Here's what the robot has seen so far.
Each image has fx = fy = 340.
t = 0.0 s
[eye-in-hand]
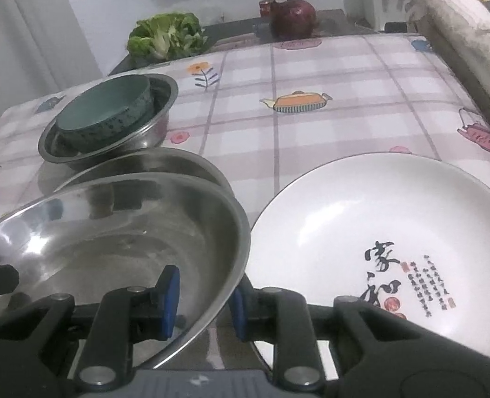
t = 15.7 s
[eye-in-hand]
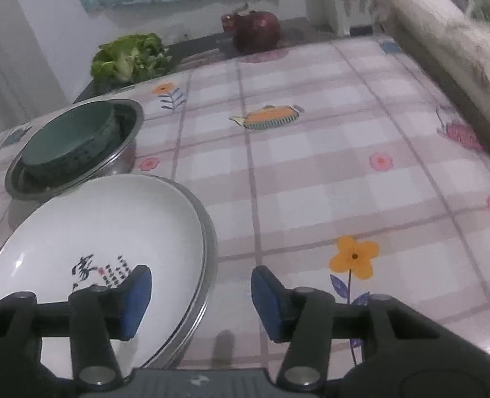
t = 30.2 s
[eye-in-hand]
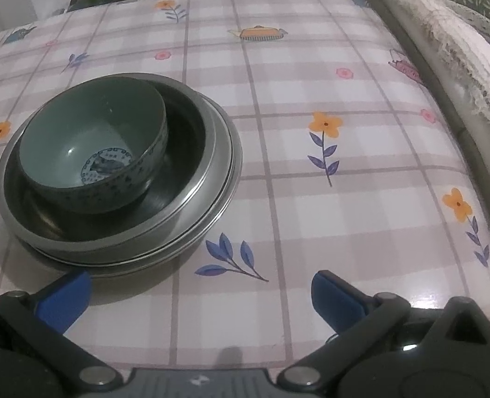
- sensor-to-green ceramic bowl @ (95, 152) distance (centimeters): 27.7
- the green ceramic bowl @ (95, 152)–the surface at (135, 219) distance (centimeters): 9.0
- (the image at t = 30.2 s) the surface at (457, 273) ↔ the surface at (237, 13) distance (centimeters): 46.3
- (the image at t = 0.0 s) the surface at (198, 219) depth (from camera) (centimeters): 17.3
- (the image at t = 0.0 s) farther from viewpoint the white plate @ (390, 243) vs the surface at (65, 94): surface at (65, 94)
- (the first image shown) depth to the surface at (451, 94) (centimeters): 33.9
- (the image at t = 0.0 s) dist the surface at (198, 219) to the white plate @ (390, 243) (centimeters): 13.0
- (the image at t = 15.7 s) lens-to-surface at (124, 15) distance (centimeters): 186.5
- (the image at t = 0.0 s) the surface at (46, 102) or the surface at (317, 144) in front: surface at (317, 144)
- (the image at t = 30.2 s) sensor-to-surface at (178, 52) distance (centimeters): 41.4
